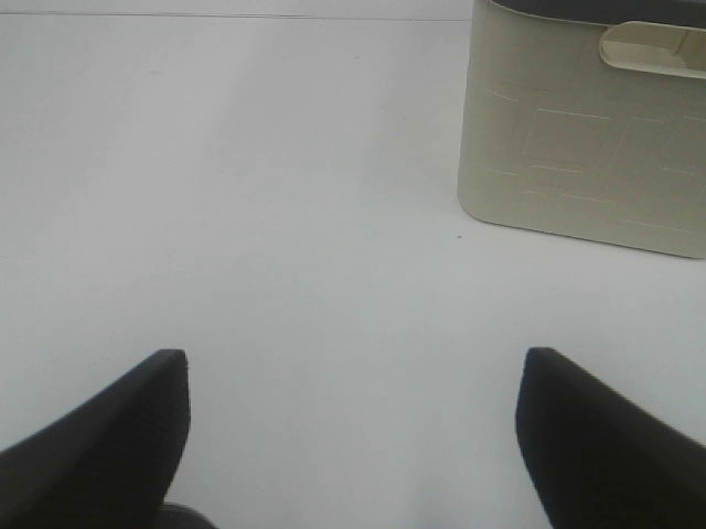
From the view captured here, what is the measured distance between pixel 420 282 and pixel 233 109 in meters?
0.279

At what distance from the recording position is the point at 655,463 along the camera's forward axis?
0.075 meters

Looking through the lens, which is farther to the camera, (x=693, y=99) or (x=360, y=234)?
(x=360, y=234)

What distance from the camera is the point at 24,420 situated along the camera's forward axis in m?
0.360

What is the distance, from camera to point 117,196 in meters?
0.487

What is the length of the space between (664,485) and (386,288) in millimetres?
353

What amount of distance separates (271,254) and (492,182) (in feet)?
0.598

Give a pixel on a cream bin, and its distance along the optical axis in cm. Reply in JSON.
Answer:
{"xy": [585, 132], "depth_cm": 36.2}

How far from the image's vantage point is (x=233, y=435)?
13.89 inches

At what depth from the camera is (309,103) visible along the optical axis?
1.880ft

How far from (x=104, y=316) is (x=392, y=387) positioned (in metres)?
0.217

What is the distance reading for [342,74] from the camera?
0.606 metres

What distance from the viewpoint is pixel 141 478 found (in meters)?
0.096

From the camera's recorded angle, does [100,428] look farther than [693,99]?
No

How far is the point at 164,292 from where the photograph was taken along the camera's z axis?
0.422m

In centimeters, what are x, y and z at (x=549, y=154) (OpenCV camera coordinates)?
(13.6, -6.3, 38.4)

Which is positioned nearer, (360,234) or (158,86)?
(360,234)

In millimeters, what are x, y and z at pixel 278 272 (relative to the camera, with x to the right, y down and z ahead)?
(-59, 22, 434)
